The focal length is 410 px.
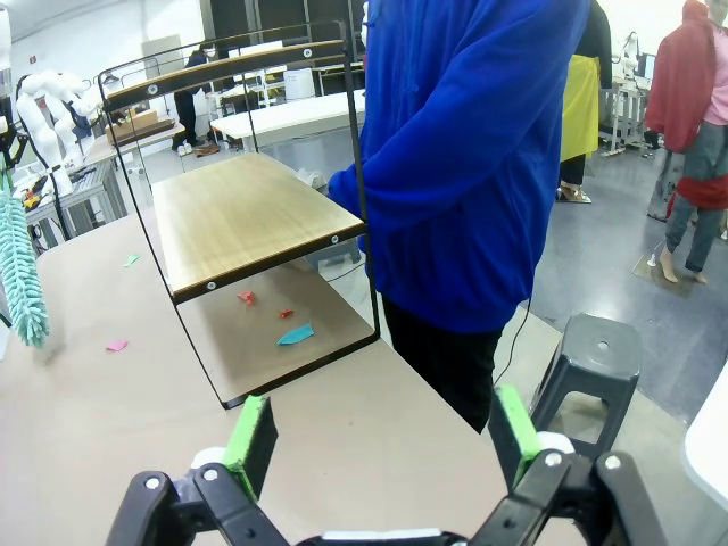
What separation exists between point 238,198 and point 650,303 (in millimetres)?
1926

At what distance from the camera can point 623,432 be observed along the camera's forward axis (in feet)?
3.71

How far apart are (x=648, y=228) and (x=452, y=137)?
256.3cm

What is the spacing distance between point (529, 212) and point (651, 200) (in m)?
2.65

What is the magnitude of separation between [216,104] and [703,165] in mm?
5048

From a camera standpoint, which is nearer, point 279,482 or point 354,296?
point 279,482

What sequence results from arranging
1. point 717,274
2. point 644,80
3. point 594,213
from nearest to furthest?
point 717,274, point 594,213, point 644,80

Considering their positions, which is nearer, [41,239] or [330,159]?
[41,239]

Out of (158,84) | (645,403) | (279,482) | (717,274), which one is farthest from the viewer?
(717,274)

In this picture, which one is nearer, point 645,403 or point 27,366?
point 27,366

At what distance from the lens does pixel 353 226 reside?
1.375 feet

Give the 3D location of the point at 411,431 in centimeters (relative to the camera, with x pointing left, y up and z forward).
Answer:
(-4.6, -14.8, 39.0)

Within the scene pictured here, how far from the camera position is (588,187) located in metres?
2.82

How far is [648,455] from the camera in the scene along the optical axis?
3.403ft

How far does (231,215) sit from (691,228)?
296.7cm

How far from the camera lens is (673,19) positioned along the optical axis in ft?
9.00

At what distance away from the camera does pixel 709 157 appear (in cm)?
134.8

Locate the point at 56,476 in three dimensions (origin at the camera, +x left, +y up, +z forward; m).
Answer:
(0.366, -0.229, 0.347)

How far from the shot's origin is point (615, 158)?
3400mm

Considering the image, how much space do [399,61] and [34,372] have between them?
73.5cm

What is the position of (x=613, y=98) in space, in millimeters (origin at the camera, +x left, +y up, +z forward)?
(-2637, 1958, 3472)

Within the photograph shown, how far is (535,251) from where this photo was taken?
0.56 m

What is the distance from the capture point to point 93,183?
193.2cm
